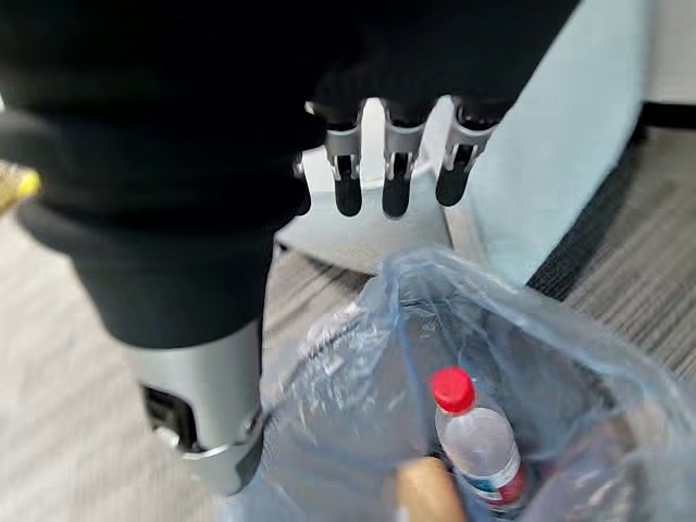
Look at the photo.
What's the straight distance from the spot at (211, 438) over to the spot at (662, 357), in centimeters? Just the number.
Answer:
48.4
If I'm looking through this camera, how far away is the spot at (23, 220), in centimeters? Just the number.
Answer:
6.6
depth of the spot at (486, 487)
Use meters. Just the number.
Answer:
0.261
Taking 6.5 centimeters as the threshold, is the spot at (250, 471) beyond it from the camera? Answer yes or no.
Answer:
yes
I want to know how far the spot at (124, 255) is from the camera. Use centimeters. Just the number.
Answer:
6.8
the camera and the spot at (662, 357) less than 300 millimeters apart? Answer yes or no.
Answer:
no
